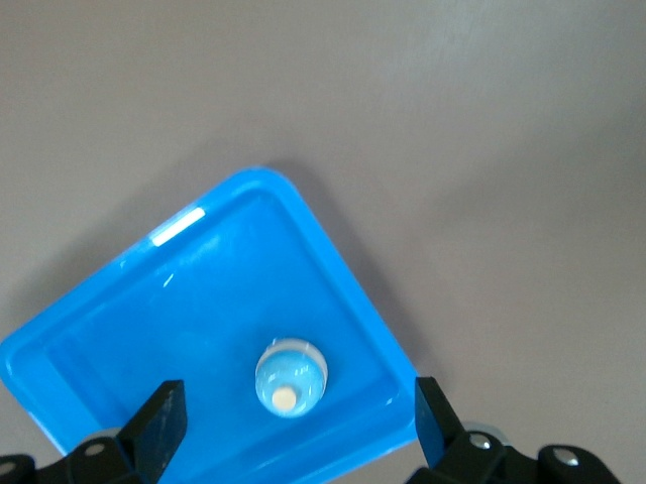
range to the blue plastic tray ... 13.8 in
